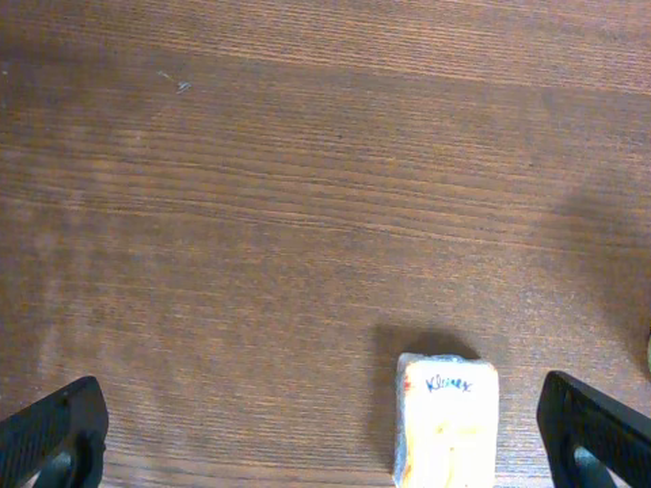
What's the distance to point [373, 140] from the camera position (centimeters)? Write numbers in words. twenty-eight centimetres
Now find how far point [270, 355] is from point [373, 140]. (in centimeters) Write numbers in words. fifteen centimetres
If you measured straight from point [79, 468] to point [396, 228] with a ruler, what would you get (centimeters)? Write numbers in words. twenty-one centimetres
